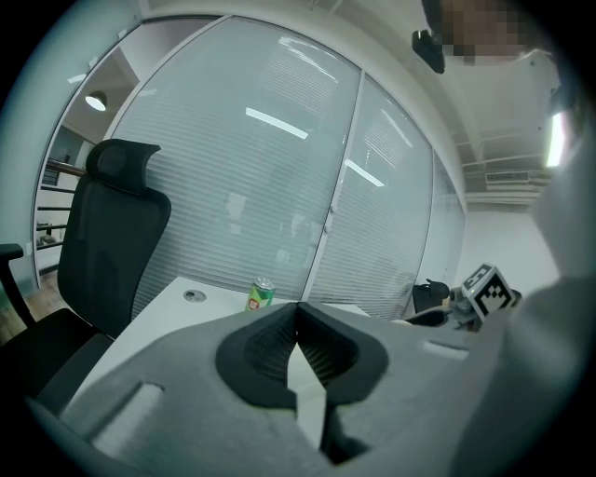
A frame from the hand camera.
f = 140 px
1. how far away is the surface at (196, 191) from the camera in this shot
17.4 inches
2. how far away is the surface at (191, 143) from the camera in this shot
15.9 inches
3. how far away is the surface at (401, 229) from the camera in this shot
33.7 inches
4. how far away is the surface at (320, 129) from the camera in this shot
22.7 inches
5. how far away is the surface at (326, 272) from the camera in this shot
26.0 inches
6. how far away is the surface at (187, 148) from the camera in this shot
15.9 inches
